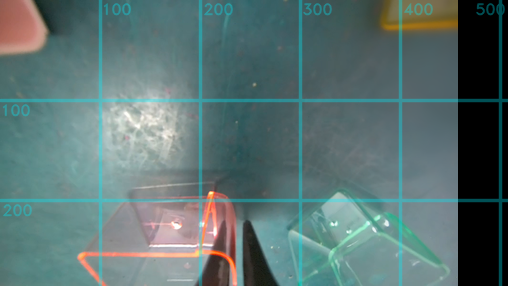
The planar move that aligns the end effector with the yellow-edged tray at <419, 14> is 2.5 inches to the right and 3.9 inches up.
